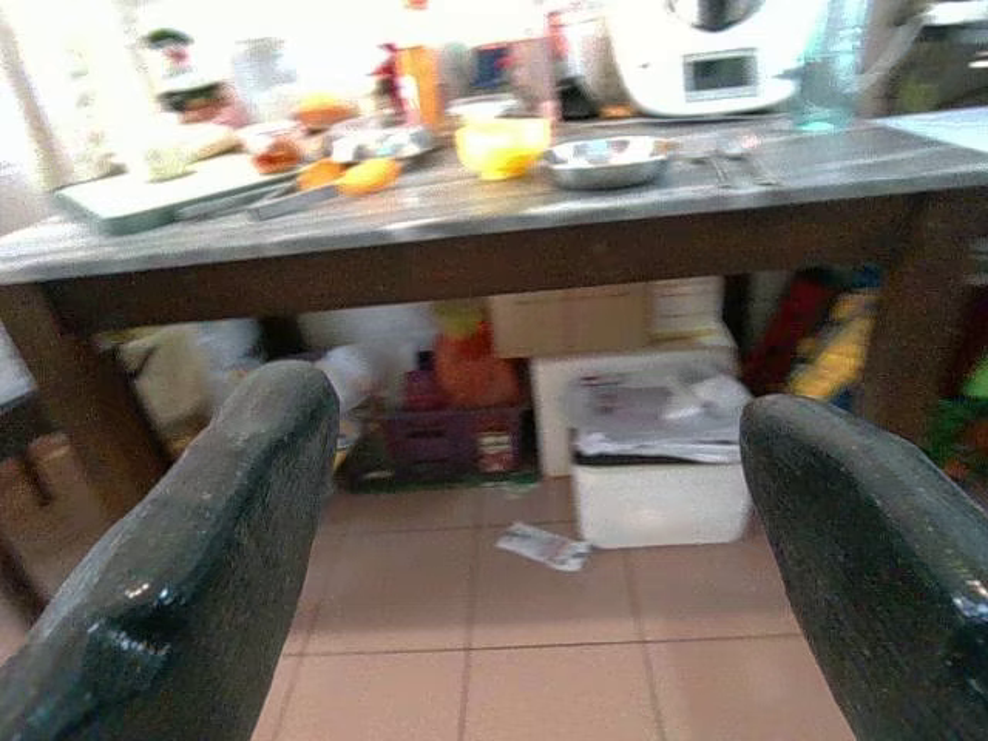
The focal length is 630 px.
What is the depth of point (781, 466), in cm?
9.0
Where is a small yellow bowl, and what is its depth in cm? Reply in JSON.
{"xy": [496, 147], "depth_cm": 72.9}
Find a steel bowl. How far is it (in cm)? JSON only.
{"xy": [636, 169], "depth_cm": 63.0}
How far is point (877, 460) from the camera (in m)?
0.073
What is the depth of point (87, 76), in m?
1.166
